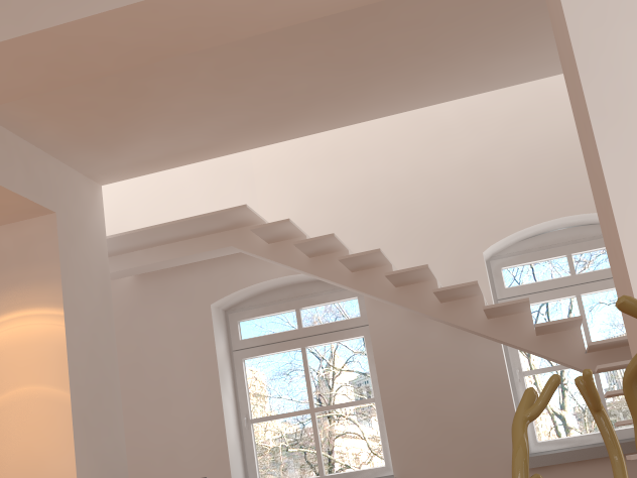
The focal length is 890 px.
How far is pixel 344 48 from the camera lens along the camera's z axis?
5.15m

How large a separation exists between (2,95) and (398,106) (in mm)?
2748

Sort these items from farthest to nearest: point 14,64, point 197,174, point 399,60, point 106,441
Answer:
point 197,174, point 106,441, point 399,60, point 14,64

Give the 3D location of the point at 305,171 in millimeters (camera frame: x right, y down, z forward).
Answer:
(-107, -566, 7568)

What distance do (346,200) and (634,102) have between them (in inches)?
176

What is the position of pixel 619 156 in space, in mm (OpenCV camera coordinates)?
(1008, -275, 3008)

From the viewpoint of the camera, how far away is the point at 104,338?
6143 millimetres

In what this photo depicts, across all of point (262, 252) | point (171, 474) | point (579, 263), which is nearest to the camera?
point (262, 252)

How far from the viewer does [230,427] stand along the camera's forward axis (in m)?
7.35

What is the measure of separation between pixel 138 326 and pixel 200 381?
2.47ft

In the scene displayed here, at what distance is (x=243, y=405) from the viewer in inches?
298

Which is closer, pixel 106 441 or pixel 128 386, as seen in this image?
pixel 106 441

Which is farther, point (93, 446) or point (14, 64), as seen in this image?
point (93, 446)

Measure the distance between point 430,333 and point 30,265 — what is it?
3050 millimetres

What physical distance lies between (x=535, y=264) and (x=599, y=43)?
6.07 m

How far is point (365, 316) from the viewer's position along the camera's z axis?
749cm

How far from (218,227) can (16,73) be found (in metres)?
2.88

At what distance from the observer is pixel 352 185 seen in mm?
7438

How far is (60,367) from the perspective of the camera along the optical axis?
5594 mm

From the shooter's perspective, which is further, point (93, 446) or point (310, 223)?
point (310, 223)

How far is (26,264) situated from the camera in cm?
583

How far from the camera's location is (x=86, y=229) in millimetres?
6230

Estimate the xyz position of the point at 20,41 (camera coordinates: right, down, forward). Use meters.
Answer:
(-1.26, -0.83, 3.78)
